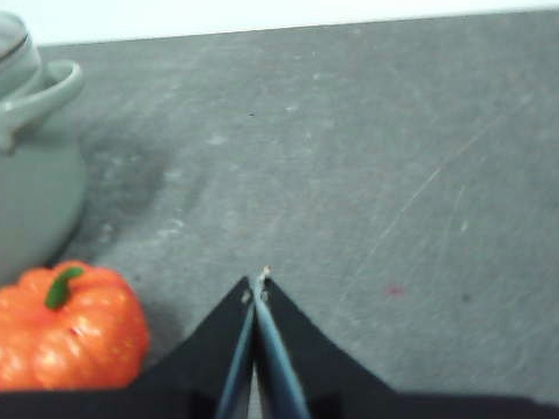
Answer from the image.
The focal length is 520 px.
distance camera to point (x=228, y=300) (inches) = 4.4
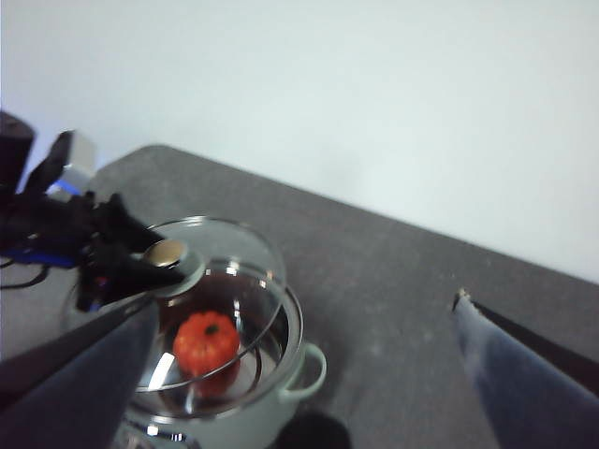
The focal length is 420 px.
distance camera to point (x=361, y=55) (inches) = 29.7
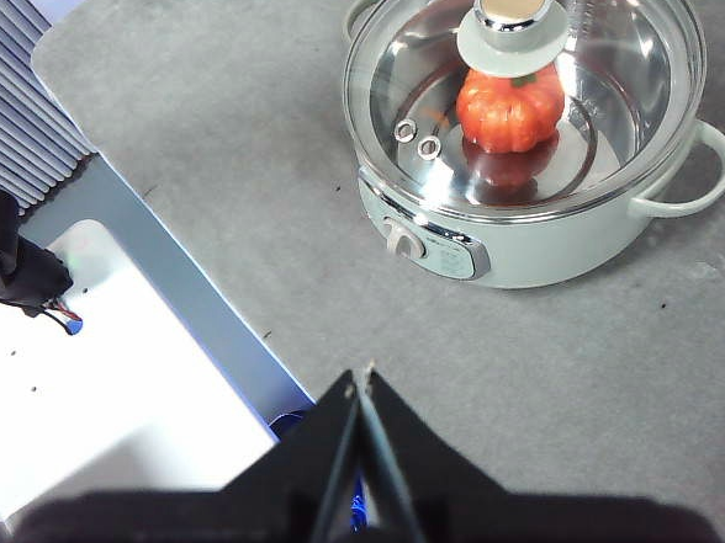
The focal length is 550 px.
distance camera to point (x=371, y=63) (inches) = 17.1
